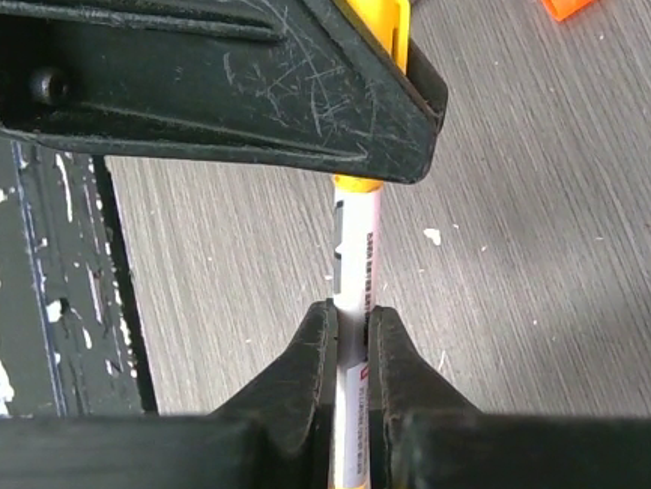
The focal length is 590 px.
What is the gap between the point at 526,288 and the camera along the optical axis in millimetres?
289

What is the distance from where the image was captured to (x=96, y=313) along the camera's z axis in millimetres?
387

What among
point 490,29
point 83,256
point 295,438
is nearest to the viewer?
point 295,438

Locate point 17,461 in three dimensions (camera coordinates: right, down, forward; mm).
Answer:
(-17, 12, 34)

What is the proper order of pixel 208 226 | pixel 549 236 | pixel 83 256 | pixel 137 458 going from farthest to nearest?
1. pixel 83 256
2. pixel 208 226
3. pixel 549 236
4. pixel 137 458

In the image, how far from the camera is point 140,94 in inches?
4.46

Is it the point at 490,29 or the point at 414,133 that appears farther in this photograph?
the point at 490,29

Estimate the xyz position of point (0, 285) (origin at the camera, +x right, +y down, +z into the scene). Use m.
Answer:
(-0.223, 0.028, 0.418)

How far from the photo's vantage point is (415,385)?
0.090 m

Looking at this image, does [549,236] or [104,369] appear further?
[104,369]

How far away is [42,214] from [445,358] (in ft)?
0.946

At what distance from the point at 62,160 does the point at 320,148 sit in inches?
13.87

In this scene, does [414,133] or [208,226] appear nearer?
[414,133]

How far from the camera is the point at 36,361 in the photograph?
1.308 feet

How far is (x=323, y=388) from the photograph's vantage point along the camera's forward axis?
0.300 ft

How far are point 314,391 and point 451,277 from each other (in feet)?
0.737

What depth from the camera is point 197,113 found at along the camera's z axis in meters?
0.113

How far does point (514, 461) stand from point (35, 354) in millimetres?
424

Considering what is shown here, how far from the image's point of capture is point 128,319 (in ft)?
1.245

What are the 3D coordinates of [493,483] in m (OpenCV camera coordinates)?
(0.009, 0.013, 0.031)

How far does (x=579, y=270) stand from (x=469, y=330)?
6.2 cm

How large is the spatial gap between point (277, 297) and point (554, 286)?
151mm

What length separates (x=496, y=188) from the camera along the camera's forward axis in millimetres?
300
